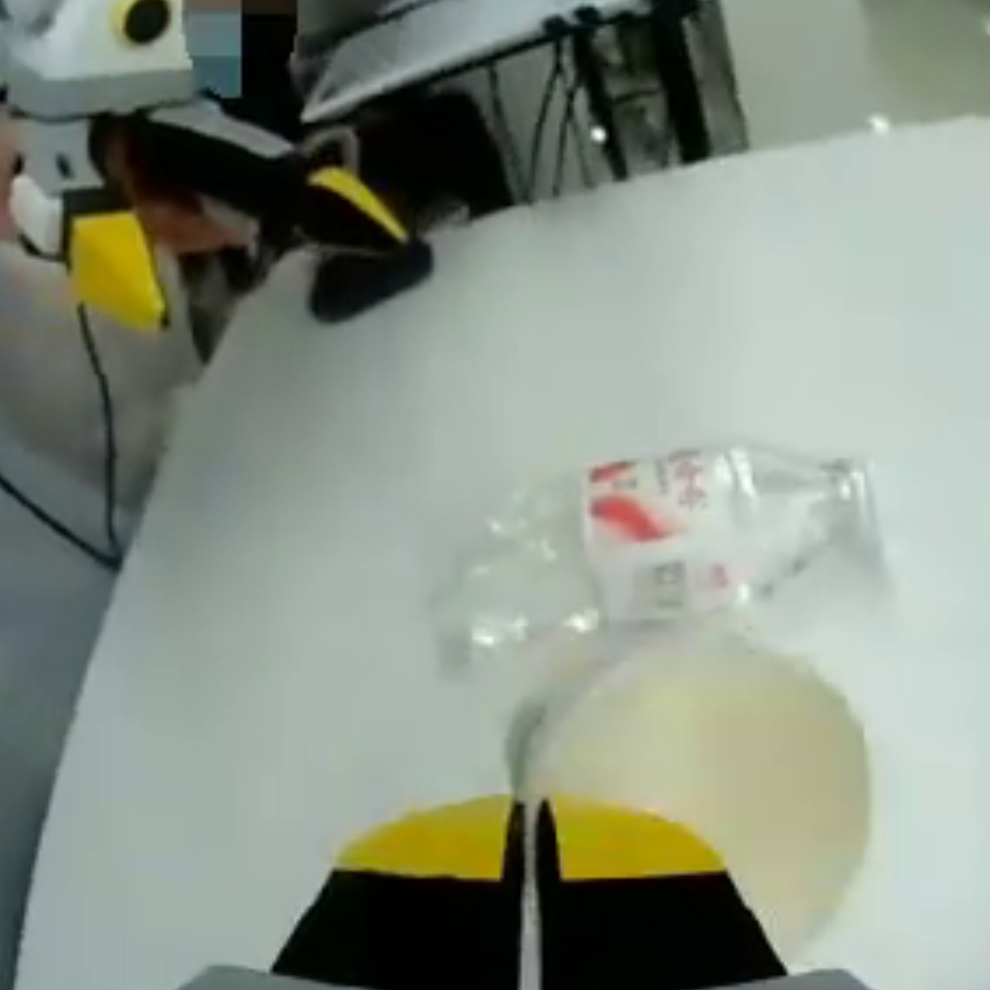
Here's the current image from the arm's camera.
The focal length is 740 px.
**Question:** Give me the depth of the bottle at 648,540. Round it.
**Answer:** About 25 centimeters

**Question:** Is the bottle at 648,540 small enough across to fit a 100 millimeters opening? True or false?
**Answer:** True

